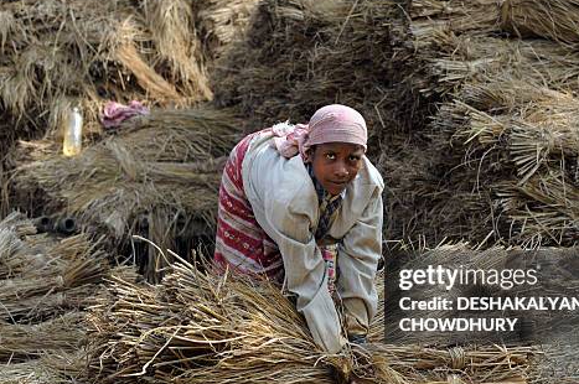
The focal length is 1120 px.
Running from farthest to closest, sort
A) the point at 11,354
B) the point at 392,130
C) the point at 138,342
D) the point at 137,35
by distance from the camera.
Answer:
1. the point at 137,35
2. the point at 392,130
3. the point at 11,354
4. the point at 138,342

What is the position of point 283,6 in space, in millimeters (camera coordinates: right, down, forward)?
(-35, -1067, 6493)

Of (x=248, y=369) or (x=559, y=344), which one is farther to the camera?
(x=559, y=344)

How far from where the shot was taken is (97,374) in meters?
3.58

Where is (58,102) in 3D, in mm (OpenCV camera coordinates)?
(-1574, -613, 7721)

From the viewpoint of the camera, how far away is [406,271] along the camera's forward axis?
4.31m

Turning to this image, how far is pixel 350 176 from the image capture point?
341 centimetres

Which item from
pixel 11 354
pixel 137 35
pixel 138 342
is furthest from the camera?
pixel 137 35

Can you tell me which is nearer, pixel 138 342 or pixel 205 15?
pixel 138 342

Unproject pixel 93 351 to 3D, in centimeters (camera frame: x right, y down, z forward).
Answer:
(-63, 51, 360)

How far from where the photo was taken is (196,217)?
6.33 metres

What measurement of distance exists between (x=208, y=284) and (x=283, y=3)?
3.31 meters

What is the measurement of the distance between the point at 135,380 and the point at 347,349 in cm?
67

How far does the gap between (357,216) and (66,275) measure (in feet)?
6.84

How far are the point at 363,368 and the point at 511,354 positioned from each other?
571 millimetres

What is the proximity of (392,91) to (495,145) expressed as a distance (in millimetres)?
841

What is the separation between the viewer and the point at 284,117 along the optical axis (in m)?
6.40

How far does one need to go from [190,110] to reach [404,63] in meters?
2.22

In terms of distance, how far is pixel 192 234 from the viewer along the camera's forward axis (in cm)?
630

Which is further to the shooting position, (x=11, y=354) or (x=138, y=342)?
(x=11, y=354)

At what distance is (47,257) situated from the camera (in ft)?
17.7

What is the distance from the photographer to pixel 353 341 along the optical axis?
3628 mm

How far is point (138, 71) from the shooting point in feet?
26.5
